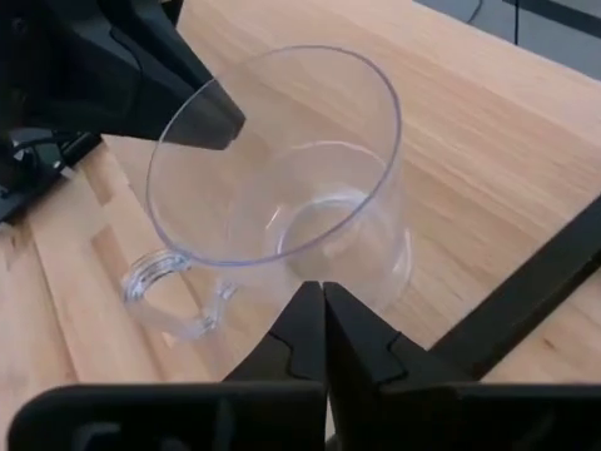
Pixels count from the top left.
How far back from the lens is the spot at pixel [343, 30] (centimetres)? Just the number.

24.7

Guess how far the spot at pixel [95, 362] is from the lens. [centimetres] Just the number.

37.5

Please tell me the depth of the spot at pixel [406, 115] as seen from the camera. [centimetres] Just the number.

20.3

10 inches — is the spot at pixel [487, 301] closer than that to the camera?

yep

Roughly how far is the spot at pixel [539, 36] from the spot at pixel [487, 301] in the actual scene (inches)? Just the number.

53.6

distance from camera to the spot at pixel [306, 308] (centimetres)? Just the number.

8.6

